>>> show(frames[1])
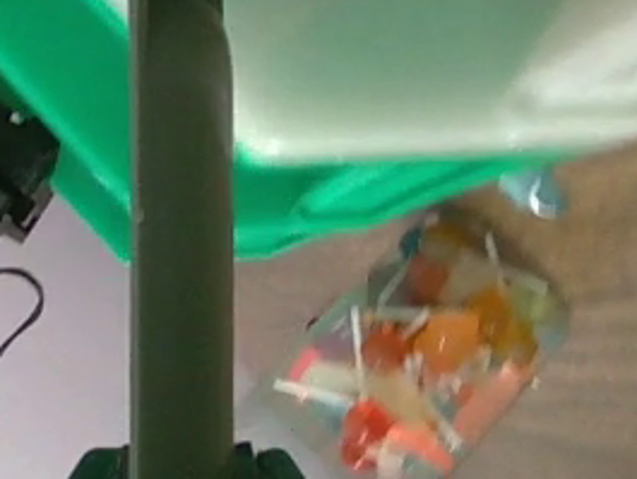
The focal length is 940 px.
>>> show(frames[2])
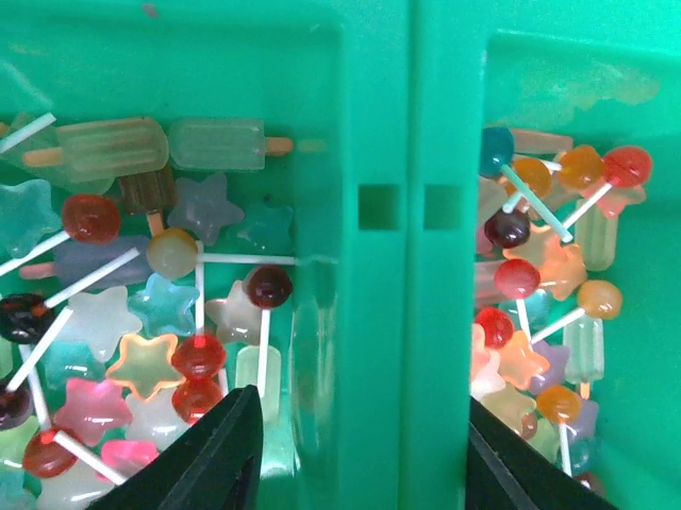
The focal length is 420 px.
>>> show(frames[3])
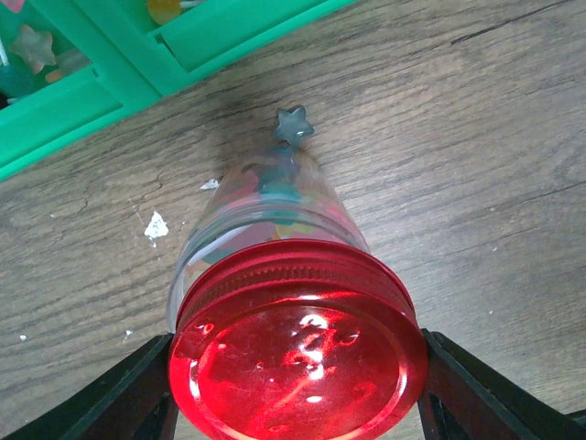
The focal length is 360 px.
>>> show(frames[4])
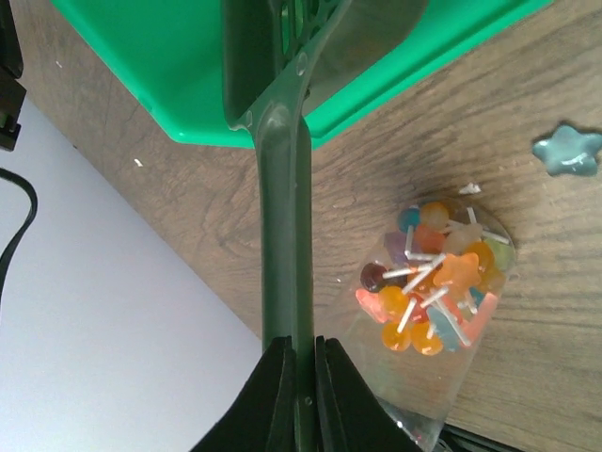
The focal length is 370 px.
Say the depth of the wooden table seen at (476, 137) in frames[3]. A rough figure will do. 21 cm
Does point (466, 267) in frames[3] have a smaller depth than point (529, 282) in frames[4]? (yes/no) No
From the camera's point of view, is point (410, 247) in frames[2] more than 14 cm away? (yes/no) No
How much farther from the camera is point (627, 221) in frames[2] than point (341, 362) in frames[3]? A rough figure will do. 6 cm
